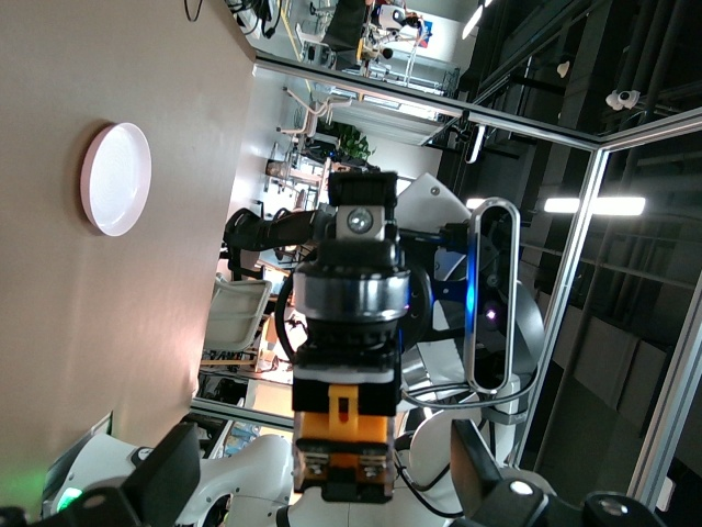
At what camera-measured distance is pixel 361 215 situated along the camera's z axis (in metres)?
0.18

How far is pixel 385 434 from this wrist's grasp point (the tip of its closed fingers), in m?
0.03

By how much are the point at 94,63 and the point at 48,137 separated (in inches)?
5.36

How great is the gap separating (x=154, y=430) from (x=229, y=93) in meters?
0.97

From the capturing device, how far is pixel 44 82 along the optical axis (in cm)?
51.6

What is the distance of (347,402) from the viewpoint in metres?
0.18

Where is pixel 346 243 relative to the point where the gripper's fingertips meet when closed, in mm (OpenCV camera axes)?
(7, -73, 10)

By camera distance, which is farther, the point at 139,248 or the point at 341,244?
the point at 139,248

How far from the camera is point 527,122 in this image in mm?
1372

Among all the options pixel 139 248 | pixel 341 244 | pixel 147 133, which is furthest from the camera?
pixel 139 248

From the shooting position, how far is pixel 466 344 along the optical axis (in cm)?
30.6

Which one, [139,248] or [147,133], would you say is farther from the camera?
[139,248]

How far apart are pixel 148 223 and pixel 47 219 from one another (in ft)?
0.99

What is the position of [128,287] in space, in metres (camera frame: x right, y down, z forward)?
(-0.456, 0.038, 0.855)

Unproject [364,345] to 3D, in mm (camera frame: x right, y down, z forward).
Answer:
(4, 32, 178)

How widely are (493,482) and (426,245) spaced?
0.705 ft

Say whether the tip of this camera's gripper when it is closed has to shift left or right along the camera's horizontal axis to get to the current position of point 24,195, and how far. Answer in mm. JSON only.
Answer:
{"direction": "left", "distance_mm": 399}

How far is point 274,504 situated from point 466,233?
30.36 inches

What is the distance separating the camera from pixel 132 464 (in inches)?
32.61

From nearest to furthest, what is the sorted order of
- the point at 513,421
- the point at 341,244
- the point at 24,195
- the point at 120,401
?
1. the point at 341,244
2. the point at 513,421
3. the point at 24,195
4. the point at 120,401

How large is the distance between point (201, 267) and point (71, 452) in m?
0.63

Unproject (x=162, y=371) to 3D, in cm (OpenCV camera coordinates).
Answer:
(-52.2, 28.1, 115.3)

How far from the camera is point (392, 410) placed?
0.18m

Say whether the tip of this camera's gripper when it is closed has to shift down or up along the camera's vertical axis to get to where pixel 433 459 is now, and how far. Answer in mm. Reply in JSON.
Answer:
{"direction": "down", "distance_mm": 164}

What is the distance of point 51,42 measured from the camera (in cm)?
51.3

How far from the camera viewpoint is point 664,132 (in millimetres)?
1119
